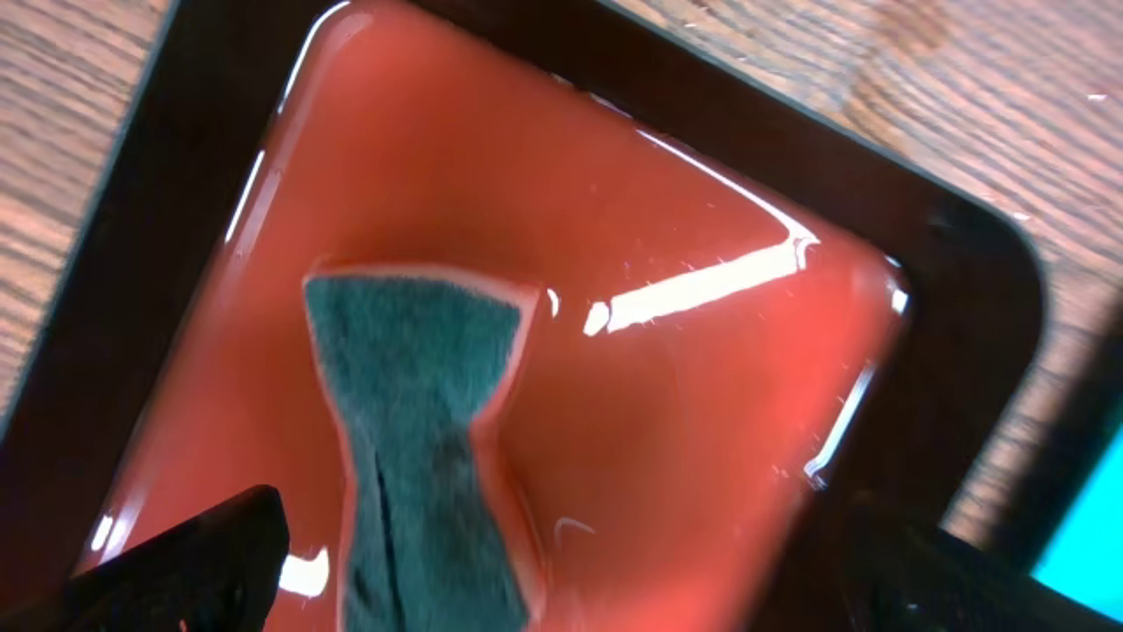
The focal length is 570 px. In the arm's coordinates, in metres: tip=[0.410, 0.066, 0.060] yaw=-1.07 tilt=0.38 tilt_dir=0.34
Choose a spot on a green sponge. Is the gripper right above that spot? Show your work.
Green sponge: at (414, 336)
Where the gripper would land: (545, 425)
Error right in the image ≈ -0.029 m
Error up in the image ≈ 0.027 m
Image right, in the arm's axes = (cos(yaw), sin(yaw)) = (cos(-1.07), sin(-1.07)) = (0.480, -0.877)
Image up, in the arm's axes = (-sin(yaw), cos(yaw)) = (0.877, 0.480)
Move = error right · image right + error up · image up = -0.029 · (0.480, -0.877) + 0.027 · (0.877, 0.480) = (0.010, 0.038) m
New position = tip + move = (0.410, 0.066) + (0.010, 0.038) = (0.420, 0.104) m
Distance to move = √(0.010² + 0.038²) = 0.039 m
Lined up (within 0.02 m)? 0.039 ≥ 0.02, so no
